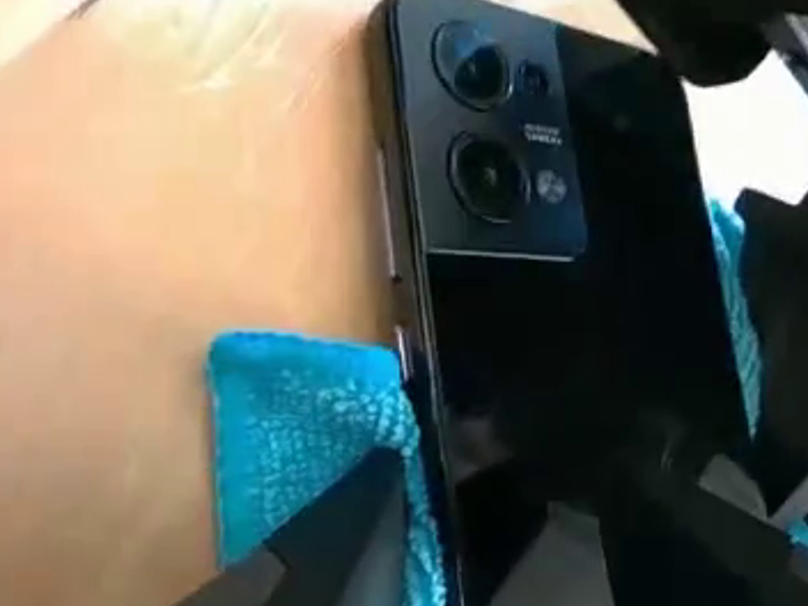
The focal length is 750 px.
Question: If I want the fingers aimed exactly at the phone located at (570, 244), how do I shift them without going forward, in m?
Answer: 0.009 meters to the right, 0.029 meters up

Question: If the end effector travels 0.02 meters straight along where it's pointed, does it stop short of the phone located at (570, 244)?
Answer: Yes

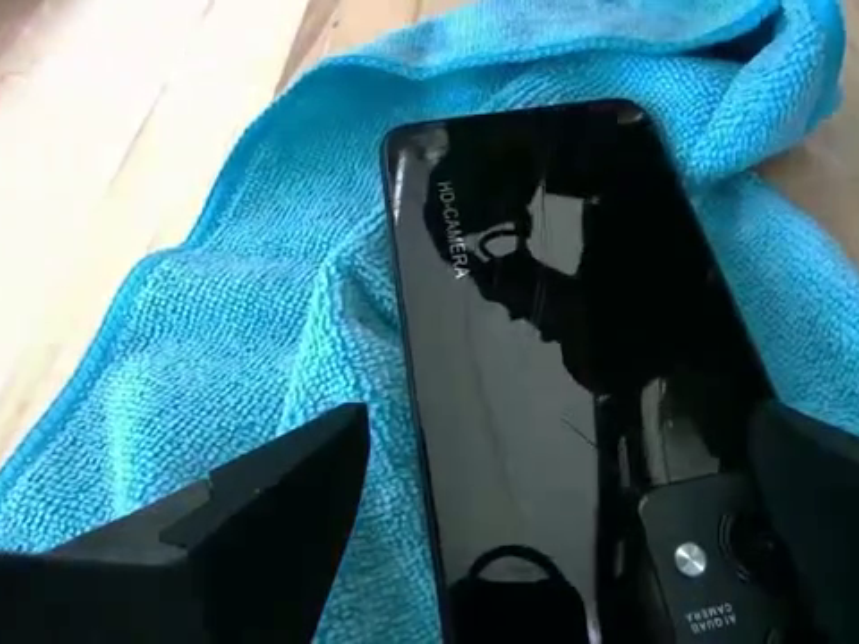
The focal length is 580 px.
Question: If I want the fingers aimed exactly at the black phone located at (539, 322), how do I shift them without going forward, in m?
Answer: 0.004 meters to the left, 0.015 meters up

